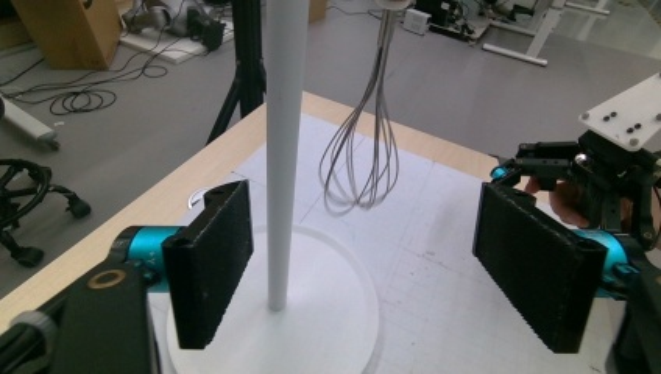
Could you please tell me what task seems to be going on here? Possibly taking a utensil from a stand, or hanging it there
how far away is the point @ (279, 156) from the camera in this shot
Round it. about 20 cm
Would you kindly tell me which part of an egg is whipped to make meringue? The egg white
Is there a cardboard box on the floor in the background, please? Yes, there is a cardboard box at the upper left.
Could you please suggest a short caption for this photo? Robot gripper facing a hanging whisk
